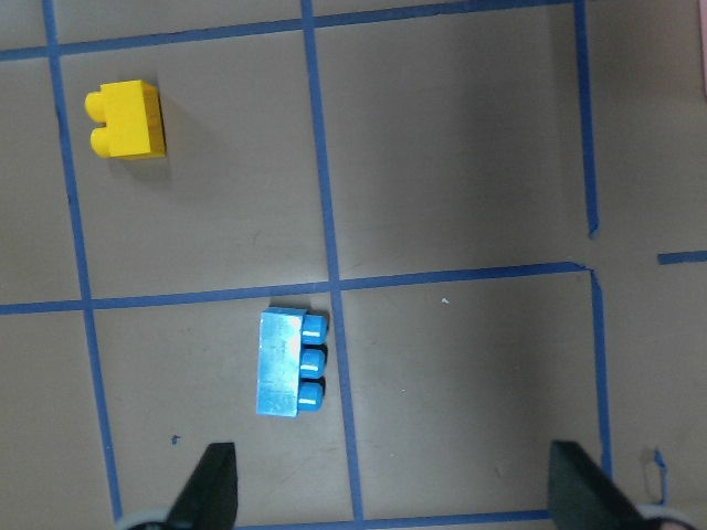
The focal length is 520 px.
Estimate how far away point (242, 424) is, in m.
0.518
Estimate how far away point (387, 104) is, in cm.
47.2
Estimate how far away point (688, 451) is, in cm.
49.9
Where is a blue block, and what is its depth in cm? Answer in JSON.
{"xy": [285, 363], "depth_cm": 47.1}
